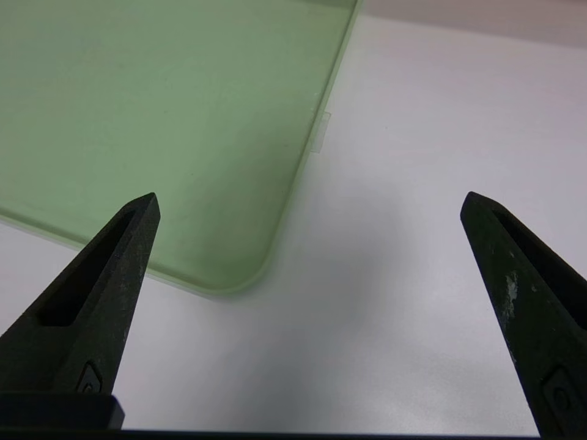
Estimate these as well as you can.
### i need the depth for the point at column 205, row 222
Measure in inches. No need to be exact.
Approximately 10 inches.

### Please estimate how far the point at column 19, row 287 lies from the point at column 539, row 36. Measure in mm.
Approximately 395 millimeters.

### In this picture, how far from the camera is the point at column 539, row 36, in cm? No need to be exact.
Approximately 28 centimeters.

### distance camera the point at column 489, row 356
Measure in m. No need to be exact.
Approximately 0.22 meters.

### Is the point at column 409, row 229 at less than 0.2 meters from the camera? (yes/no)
No.

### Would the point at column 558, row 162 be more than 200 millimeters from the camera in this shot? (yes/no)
Yes.

